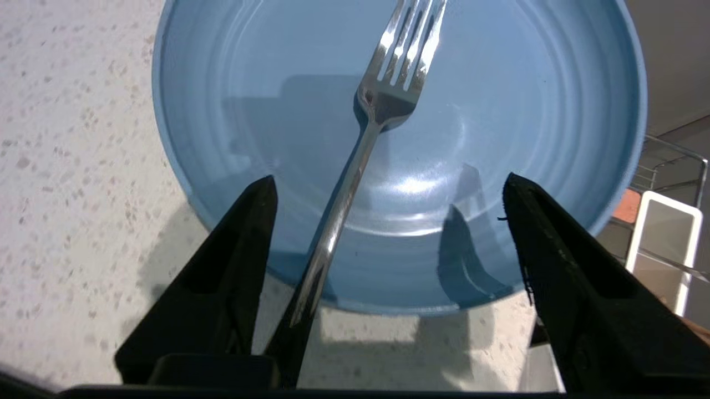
In three-dimensional space, how far apart are the fork at (355, 167) and the plate at (527, 111)?
1: 0.01 meters
2: 0.02 meters
3: 0.04 meters
4: 0.08 meters
Answer:
4: 0.08 meters
what is distance of the plate at (527, 111) to the camera
1: 0.63 meters
2: 0.32 meters
3: 0.16 meters
4: 0.08 meters
Answer:
3: 0.16 meters
Distance of the fork at (355, 167) from the lens?
1: 0.56 meters
2: 0.15 meters
3: 0.36 meters
4: 0.23 meters
Answer:
2: 0.15 meters
Could you estimate how far the surface at (315, 86) is from the camera?
1: 0.16 meters
2: 0.09 meters
Answer:
1: 0.16 meters
